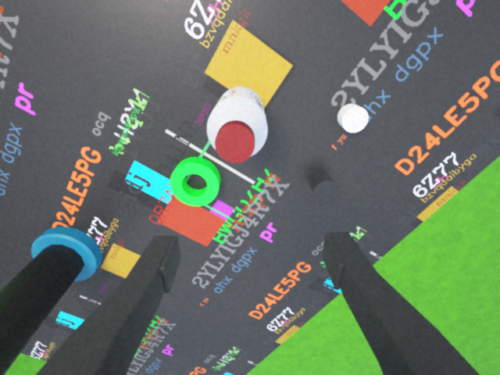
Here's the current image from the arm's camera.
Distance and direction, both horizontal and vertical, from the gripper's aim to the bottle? 0.9 centimeters to the left, then 3.2 centimeters up
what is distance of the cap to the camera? 29.0 centimeters
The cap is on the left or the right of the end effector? right
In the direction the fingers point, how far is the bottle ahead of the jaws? 9.5 centimeters
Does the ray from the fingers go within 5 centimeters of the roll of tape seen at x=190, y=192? no
